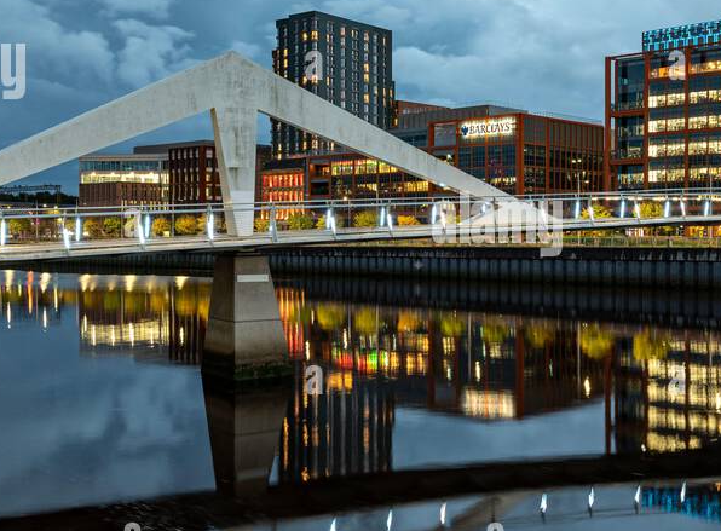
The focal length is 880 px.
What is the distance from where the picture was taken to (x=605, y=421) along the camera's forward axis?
2389cm

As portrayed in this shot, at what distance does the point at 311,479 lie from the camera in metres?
18.2

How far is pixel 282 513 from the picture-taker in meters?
16.0

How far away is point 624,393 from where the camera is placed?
92.1 feet

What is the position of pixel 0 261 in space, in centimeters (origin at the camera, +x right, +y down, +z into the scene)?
(-861, -6, 2320)

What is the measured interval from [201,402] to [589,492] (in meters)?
13.9

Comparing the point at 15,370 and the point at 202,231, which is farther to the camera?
the point at 15,370

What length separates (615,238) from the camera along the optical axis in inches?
2066

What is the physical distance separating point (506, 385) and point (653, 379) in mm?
5390

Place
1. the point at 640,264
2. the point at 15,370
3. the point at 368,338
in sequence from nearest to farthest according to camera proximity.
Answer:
the point at 15,370
the point at 368,338
the point at 640,264

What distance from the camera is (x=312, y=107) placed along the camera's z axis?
94.1 feet

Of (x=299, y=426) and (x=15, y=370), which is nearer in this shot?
(x=299, y=426)

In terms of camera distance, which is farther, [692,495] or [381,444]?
[381,444]

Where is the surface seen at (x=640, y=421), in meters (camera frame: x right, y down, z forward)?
(7.73, 4.33, 23.55)

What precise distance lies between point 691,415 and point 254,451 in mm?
12090

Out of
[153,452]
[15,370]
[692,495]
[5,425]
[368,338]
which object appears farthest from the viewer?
[368,338]

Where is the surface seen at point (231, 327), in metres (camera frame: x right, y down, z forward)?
(-3.91, 1.95, 28.61)

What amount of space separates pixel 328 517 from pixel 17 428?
40.0 ft

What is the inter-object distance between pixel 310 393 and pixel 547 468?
10.9m

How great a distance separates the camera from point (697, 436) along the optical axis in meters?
21.3

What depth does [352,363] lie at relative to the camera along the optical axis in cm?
3585

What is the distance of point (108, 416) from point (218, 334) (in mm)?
4626

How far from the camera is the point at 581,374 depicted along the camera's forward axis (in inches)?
1281
